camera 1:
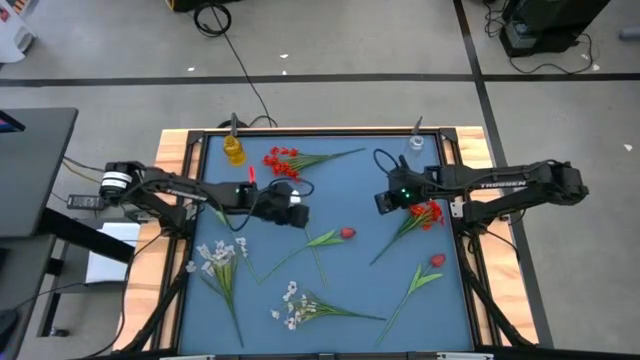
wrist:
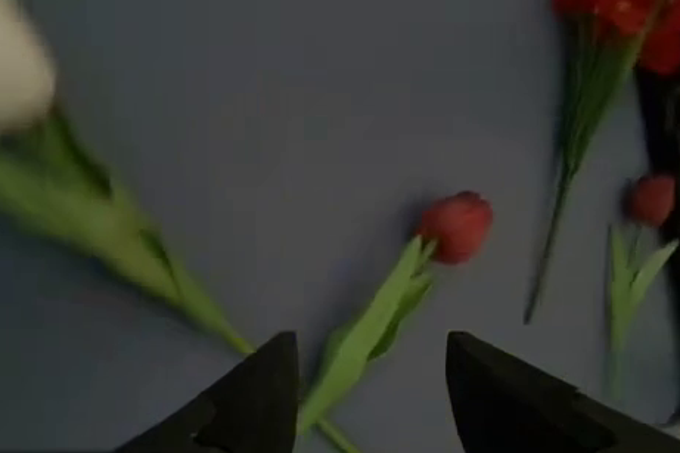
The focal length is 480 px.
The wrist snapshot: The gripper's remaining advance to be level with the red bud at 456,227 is 5.2 in.
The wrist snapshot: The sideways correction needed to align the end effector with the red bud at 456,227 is 2.0 in to the right.
